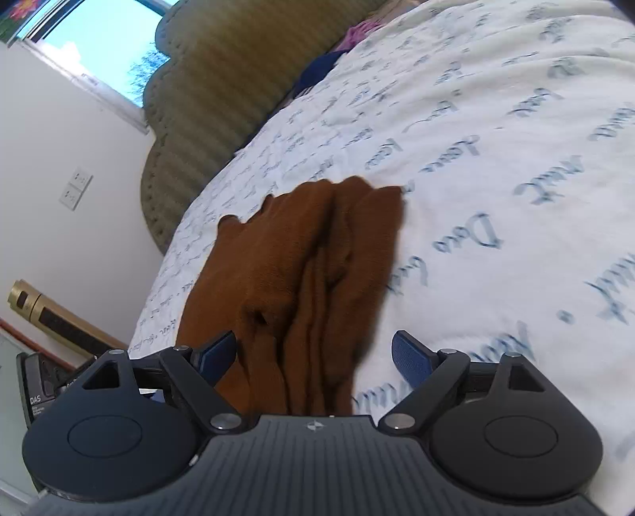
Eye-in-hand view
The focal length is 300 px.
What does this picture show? A gripper with two dark jaws faces a folded brown cloth item on a bed with a white, script-printed sheet, with a padded headboard, a wall and a window behind it.
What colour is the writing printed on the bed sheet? The writing on the sheet is blue.
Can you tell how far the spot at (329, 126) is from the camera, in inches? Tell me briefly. 14.9 inches.
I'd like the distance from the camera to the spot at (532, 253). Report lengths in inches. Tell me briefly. Its depth is about 4.2 inches.
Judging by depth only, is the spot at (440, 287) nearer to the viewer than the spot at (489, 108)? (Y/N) Y.
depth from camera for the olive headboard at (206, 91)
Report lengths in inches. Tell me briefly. 41.4 inches or so.
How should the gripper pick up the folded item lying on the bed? Pinch a thick fold of the soft fabric and lift it slowly so it doesn't slip or come unfolded.
